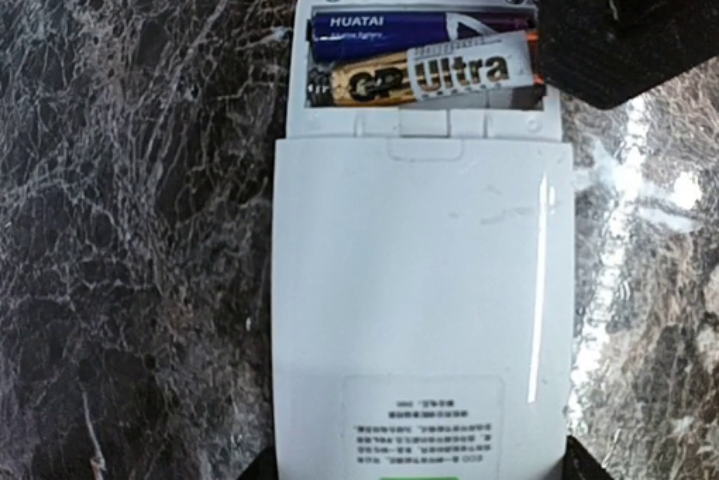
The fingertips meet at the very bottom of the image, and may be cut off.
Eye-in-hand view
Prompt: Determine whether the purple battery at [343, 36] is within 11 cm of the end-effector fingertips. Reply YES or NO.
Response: YES

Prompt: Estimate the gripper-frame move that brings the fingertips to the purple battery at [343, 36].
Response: 1.5 cm to the left, 8.2 cm up and 3.1 cm forward

